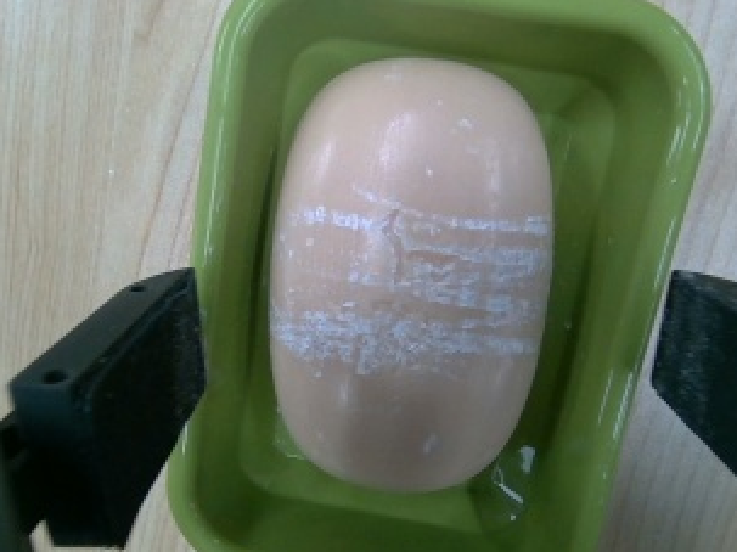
The longest side of the peach-coloured oval soap bar located at [414, 222] is approximately 3.4 inches.
A gripper closing on the peach-coloured oval soap bar located at [414, 222] needs an opening of about 2.1 inches.
A straight line from the green soap dish located at [602, 62] to the peach-coloured oval soap bar located at [414, 222] would be 2.0 inches long.
